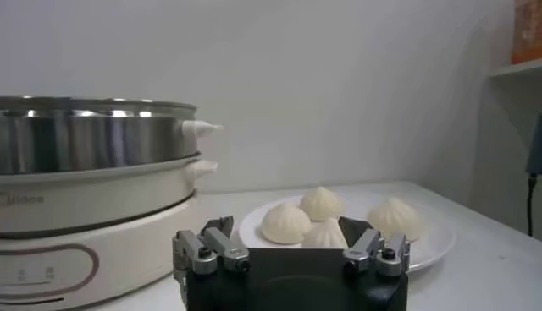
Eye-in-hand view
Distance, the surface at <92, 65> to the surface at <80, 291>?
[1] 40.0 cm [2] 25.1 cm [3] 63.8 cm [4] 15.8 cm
3

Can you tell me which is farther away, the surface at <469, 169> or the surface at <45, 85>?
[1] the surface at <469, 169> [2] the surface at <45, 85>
1

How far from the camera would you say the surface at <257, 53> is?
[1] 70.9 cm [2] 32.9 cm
1

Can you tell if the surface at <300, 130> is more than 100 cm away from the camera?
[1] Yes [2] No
2

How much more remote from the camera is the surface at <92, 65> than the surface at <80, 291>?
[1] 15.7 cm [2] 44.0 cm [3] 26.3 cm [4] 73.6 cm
2

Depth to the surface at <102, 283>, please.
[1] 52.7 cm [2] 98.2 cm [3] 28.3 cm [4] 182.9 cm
3

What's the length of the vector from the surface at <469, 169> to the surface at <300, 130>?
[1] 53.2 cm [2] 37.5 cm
1

